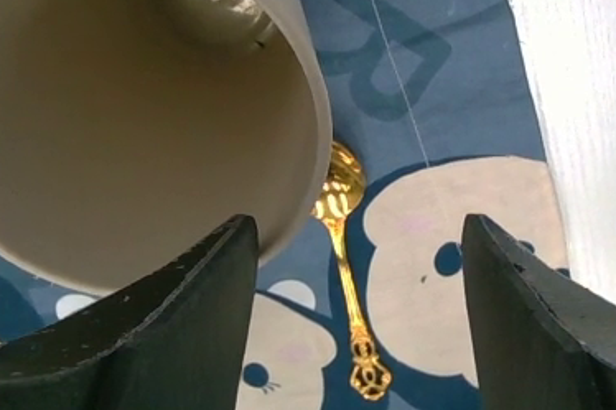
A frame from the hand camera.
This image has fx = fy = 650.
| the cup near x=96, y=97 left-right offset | left: 7.9 centimeters |
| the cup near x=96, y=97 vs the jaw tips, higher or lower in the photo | higher |
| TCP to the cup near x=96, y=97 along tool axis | 5.2 centimeters |
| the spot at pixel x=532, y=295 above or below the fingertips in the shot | below |
